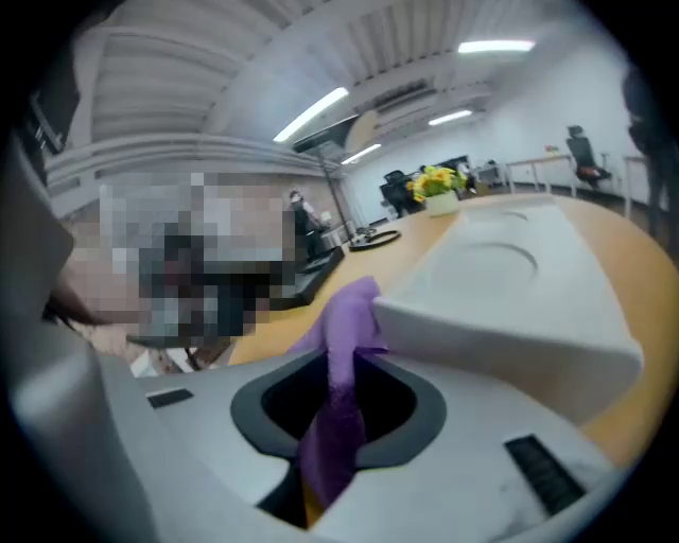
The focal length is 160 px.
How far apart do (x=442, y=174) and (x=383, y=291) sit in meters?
0.51

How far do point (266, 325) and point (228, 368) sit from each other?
0.32 meters

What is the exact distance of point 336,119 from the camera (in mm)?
2795

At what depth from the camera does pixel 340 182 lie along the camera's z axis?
528.6cm

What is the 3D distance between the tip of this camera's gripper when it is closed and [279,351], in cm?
17.6

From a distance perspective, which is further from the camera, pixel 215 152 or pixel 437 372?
pixel 215 152

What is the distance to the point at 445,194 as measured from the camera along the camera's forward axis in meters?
0.49

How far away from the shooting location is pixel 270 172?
3.04 m

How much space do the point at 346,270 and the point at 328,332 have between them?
0.34 m

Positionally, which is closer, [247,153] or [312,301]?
[312,301]

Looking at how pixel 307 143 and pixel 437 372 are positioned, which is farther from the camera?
pixel 307 143

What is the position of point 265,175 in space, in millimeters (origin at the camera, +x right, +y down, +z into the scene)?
(-1546, -1948, 2926)

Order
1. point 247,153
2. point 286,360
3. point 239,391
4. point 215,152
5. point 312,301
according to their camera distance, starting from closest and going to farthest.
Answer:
point 239,391
point 286,360
point 312,301
point 215,152
point 247,153

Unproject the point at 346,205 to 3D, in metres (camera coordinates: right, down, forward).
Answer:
(0.263, -2.290, 5.609)

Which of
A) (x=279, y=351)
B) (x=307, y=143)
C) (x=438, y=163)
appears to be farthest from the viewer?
(x=438, y=163)

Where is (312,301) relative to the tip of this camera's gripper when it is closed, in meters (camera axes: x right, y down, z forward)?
(-0.054, 0.025, 0.252)

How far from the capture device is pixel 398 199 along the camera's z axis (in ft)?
6.67

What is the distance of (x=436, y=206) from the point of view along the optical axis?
0.53m

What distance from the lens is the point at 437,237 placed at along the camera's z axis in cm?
37.2

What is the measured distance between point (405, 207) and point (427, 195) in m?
1.70

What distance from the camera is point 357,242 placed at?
24.46 inches

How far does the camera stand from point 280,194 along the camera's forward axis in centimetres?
322.8

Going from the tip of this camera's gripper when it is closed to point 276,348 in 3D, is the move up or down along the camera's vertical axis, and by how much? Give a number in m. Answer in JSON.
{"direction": "down", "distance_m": 0.084}

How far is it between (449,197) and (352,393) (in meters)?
0.65

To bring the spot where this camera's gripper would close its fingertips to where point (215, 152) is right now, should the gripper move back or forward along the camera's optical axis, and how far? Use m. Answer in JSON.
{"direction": "forward", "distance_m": 1.625}

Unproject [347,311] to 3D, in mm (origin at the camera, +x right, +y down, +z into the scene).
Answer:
(6, 32, 114)

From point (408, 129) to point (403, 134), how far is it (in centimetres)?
20.9
